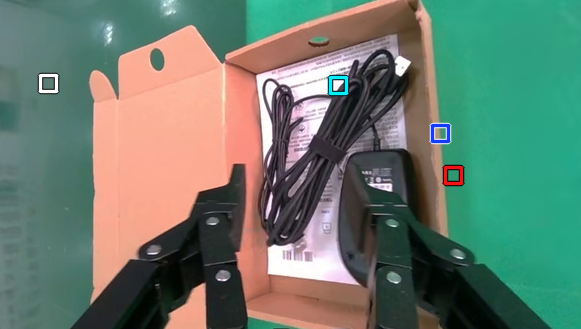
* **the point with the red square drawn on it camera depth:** 25.5 cm
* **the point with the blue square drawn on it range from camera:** 25.7 cm
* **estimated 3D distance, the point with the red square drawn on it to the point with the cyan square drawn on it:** 11.6 cm
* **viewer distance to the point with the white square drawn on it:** 58.7 cm
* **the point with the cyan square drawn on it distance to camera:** 30.0 cm
